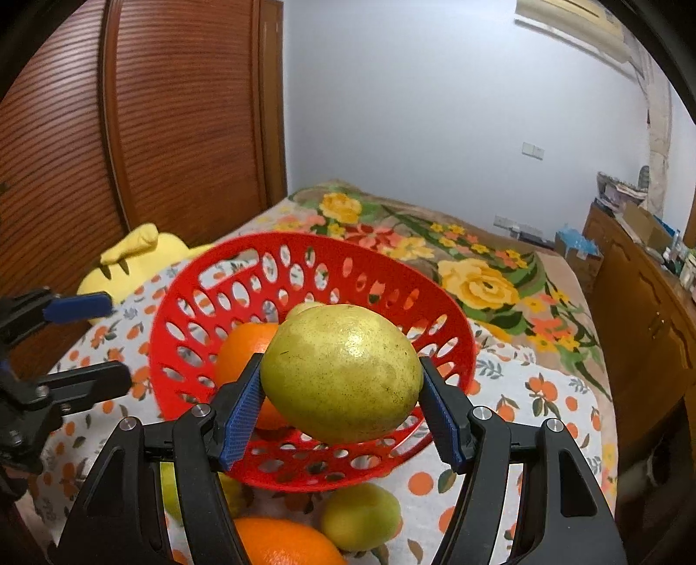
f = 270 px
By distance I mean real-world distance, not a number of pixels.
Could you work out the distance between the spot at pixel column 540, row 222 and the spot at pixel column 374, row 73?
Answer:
1.64 meters.
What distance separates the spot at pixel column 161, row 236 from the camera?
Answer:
0.65 meters.
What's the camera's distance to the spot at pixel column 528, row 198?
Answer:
1.52 meters.
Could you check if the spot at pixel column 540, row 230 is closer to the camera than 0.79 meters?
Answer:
No.
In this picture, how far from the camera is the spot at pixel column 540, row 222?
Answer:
1.56 meters.
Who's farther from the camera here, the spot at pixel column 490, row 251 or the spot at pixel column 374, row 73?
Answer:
The spot at pixel column 374, row 73.
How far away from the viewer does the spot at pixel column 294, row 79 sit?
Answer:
1.69 meters.
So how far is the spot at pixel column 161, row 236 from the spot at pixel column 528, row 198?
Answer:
2.14 meters.
